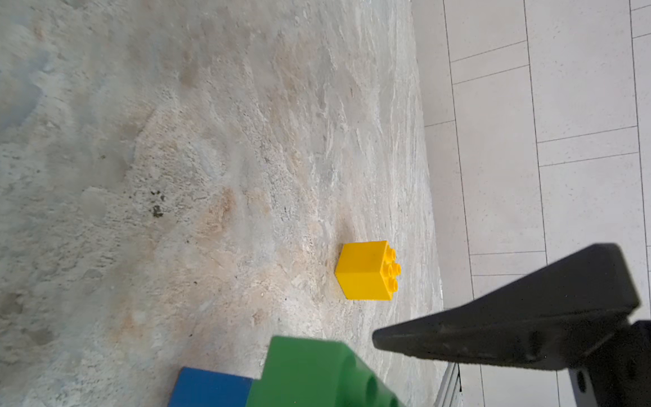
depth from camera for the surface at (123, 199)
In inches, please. ~5.3 in
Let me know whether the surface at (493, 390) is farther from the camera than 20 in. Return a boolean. true
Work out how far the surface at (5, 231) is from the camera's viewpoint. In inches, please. ~3.9 in
